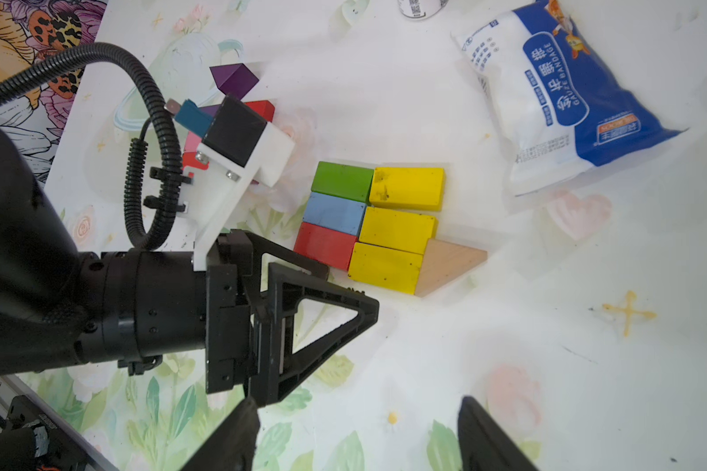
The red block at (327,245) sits 183mm from the gripper's fingertips.
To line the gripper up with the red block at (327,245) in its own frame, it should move 28mm left and 37mm down.
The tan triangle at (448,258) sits 151mm from the gripper's fingertips.
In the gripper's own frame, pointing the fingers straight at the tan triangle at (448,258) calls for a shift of 68mm right and 24mm down.
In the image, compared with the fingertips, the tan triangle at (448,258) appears higher.
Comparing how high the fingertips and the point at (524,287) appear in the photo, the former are lower.
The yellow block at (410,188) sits 184mm from the gripper's fingertips.
